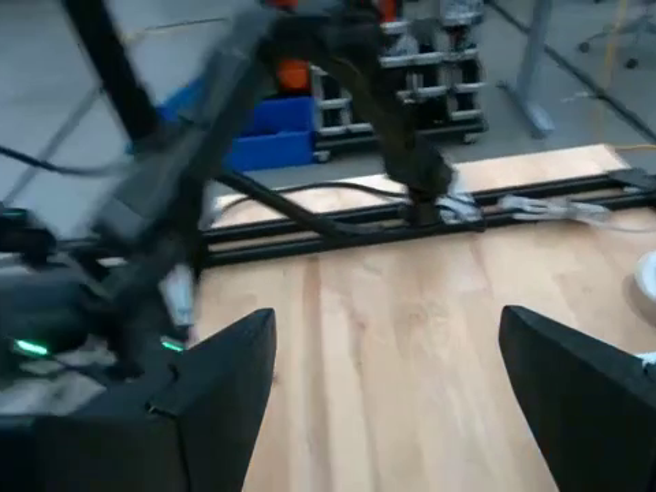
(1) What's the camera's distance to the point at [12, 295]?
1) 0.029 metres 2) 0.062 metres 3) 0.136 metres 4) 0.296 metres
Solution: 4) 0.296 metres
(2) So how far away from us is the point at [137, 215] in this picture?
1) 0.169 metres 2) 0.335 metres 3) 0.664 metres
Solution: 2) 0.335 metres
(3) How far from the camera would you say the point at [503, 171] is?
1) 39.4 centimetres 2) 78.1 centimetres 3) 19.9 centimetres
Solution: 2) 78.1 centimetres
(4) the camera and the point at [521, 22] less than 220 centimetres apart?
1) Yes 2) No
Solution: 2) No
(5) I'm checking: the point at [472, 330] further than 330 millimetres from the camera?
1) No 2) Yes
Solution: 2) Yes
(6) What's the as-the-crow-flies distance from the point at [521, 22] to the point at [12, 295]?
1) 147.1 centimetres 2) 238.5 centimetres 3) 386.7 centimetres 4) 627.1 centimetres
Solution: 3) 386.7 centimetres
